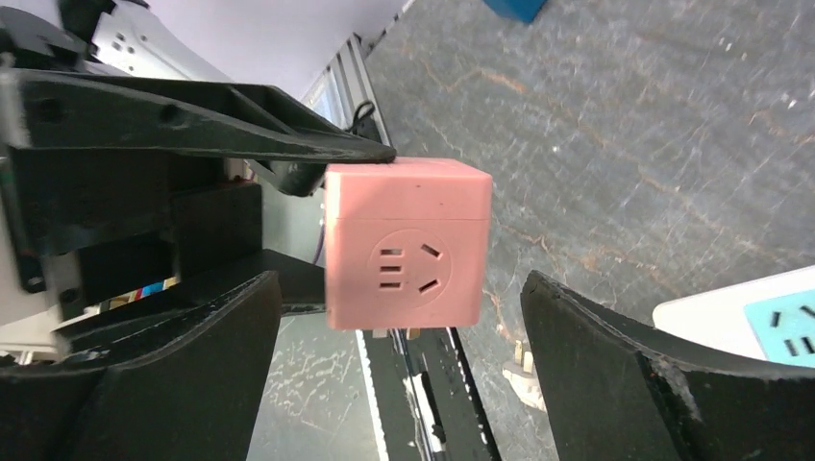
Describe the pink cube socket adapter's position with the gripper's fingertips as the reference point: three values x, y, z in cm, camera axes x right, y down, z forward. (0.3, -2.3, -0.8)
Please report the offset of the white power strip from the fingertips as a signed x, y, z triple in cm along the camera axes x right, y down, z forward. (16.8, 3.2, 7.8)
